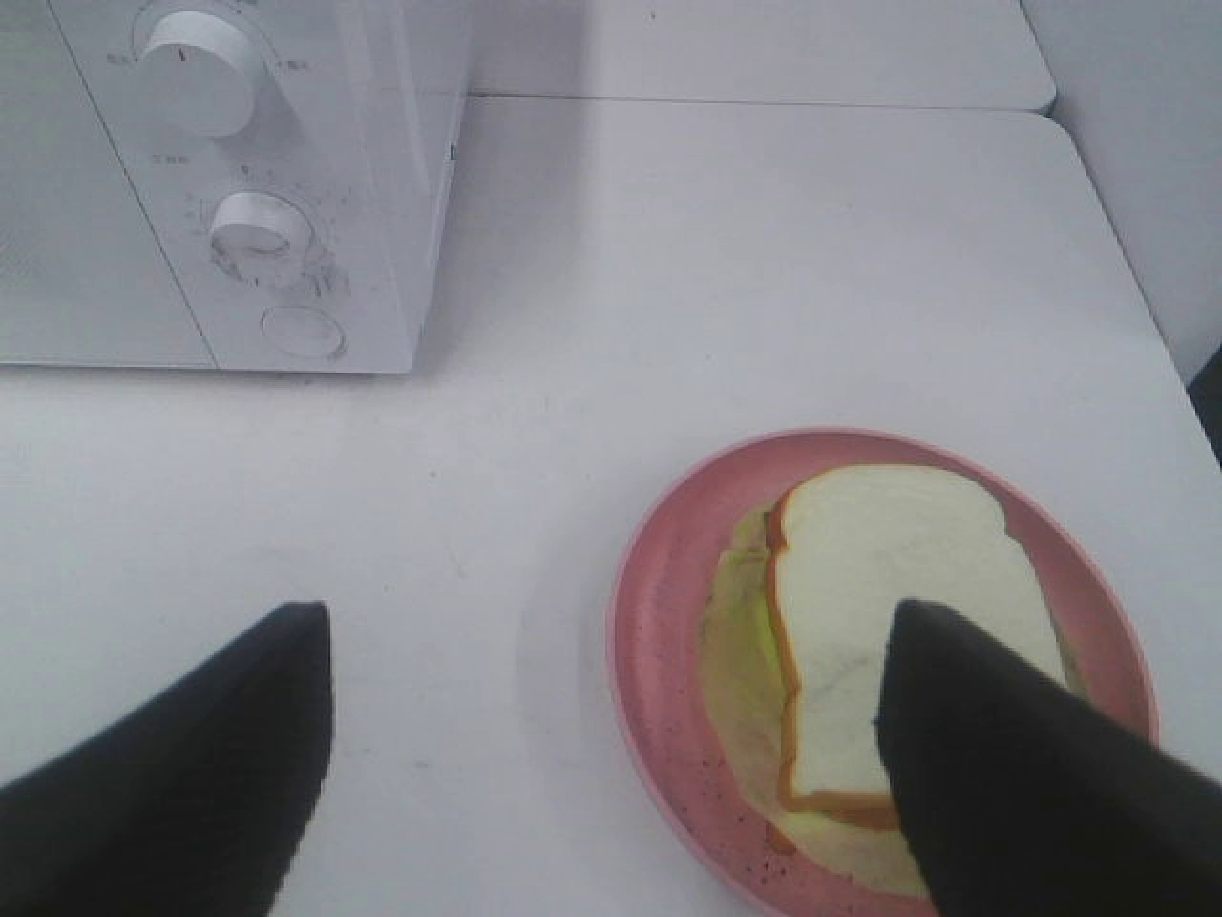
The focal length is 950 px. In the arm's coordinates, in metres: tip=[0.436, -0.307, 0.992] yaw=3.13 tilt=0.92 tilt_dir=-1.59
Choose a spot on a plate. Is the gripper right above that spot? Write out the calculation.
Plate: at (680, 539)
Where the gripper would land: (580, 896)
Gap right in the picture ≈ 0.041 m
Gap up in the picture ≈ 0.136 m
Picture right, in the arm's axes = (cos(yaw), sin(yaw)) = (cos(3.13), sin(3.13)) = (-1.000, 0.012)
Picture up, in the arm's axes = (-sin(yaw), cos(yaw)) = (-0.012, -1.000)
Move = gap right × picture right + gap up × picture up = 0.041 × (-1.000, 0.012) + 0.136 × (-0.012, -1.000) = (-0.043, -0.136) m
New position = tip + move = (0.436, -0.307) + (-0.043, -0.136) = (0.393, -0.443) m
Distance to move = √((-0.043)² + (-0.136)²) = 0.143 m
Lined up (within 0.02 m)? 0.143 ≥ 0.02, so no
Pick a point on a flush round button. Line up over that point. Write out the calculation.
Flush round button: at (298, 329)
Where the gripper would land: (580, 896)
Gap right in the picture ≈ -0.131 m
Gap up in the picture ≈ 0.229 m
Picture right, in the arm's axes = (cos(yaw), sin(yaw)) = (cos(3.13), sin(3.13)) = (-1.000, 0.012)
Picture up, in the arm's axes = (-sin(yaw), cos(yaw)) = (-0.012, -1.000)
Move = gap right × picture right + gap up × picture up = -0.131 × (-1.000, 0.012) + 0.229 × (-0.012, -1.000) = (0.128, -0.231) m
New position = tip + move = (0.436, -0.307) + (0.128, -0.231) = (0.564, -0.538) m
Distance to move = √(0.128² + (-0.231)²) = 0.264 m
Lined up already (within 0.02 m)? 0.264 ≥ 0.02, so no
